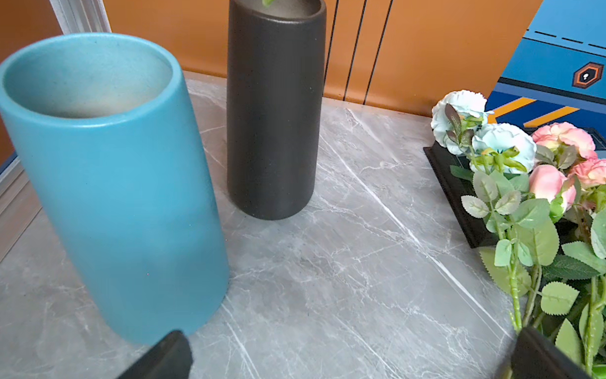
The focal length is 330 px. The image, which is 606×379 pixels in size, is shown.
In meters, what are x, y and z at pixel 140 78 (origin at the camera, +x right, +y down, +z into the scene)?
(-0.086, -0.058, 0.193)

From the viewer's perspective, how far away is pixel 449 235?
1.274 ft

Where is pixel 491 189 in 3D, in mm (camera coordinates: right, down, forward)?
(200, 0, 327)

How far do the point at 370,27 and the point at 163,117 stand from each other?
383 millimetres

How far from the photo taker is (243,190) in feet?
1.143

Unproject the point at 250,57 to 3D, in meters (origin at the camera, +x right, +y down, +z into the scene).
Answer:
(-0.036, -0.090, 0.243)

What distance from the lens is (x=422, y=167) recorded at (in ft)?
1.483

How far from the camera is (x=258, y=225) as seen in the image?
1.236 ft

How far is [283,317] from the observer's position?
32.3cm

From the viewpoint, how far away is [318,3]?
9.65 inches

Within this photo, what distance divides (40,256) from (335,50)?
40.5 cm

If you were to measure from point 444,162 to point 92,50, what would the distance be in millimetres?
400

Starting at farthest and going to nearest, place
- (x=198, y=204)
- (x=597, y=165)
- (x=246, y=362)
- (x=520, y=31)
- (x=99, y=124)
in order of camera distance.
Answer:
(x=520, y=31) → (x=597, y=165) → (x=246, y=362) → (x=198, y=204) → (x=99, y=124)

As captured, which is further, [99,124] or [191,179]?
[191,179]

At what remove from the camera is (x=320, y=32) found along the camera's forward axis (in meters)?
0.245

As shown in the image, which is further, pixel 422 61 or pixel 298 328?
pixel 422 61

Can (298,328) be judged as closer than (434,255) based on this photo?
Yes

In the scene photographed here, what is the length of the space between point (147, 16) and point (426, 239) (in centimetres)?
48.0

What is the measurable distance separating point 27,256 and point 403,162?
1.338 feet

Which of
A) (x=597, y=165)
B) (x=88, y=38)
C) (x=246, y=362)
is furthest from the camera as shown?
(x=597, y=165)

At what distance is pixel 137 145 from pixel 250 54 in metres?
0.115

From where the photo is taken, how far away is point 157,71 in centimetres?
18.6

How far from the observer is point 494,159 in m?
0.372
